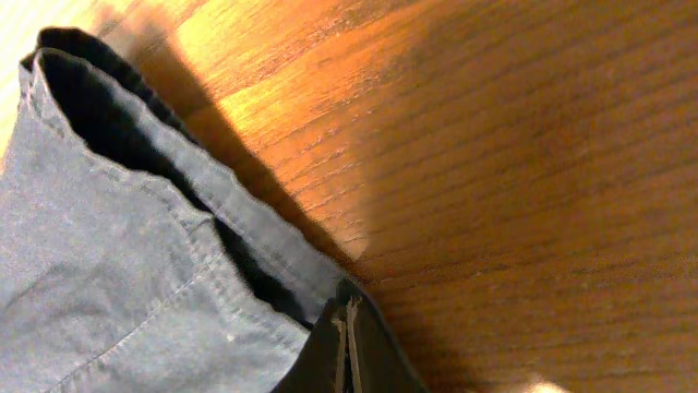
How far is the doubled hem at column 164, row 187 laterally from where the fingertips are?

left by 0.062 meters

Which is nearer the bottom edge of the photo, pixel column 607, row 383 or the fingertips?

pixel column 607, row 383

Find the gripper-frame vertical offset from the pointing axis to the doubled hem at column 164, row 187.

up by 0.024 meters

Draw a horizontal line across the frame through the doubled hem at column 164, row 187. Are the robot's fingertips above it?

no

